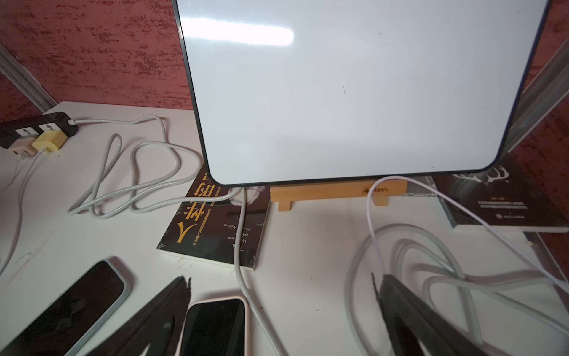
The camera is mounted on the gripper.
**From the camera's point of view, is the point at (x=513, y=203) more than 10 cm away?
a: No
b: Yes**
b

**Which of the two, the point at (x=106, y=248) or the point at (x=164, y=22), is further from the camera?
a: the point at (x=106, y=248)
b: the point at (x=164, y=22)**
b

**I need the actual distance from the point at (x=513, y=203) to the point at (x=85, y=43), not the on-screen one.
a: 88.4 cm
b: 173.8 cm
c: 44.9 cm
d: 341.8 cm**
a

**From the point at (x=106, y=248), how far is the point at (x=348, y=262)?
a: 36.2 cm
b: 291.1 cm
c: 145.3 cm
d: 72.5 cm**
a

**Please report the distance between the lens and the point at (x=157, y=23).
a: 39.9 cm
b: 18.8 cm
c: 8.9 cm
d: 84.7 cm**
a

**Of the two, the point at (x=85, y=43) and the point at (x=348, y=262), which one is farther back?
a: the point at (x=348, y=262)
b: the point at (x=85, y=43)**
b

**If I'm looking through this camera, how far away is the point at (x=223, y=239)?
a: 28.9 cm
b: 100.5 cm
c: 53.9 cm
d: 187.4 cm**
a

